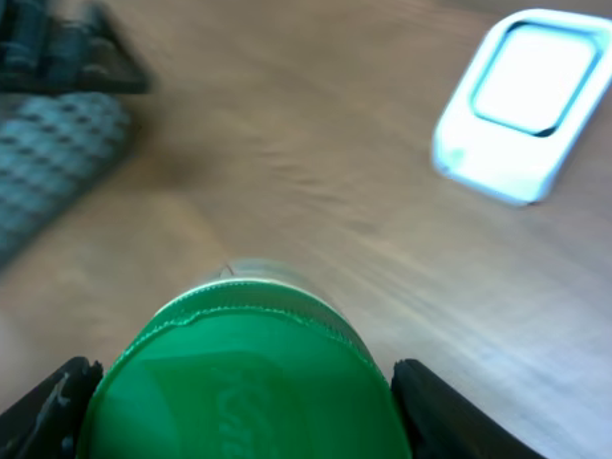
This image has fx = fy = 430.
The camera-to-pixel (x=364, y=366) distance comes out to eight centimetres.
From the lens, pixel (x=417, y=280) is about thirty-eight centimetres away.
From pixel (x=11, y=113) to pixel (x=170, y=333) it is forty-five centimetres.
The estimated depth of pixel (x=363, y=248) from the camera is forty-one centimetres.
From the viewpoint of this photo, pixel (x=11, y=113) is forty centimetres away.
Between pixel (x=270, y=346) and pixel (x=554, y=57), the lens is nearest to pixel (x=270, y=346).
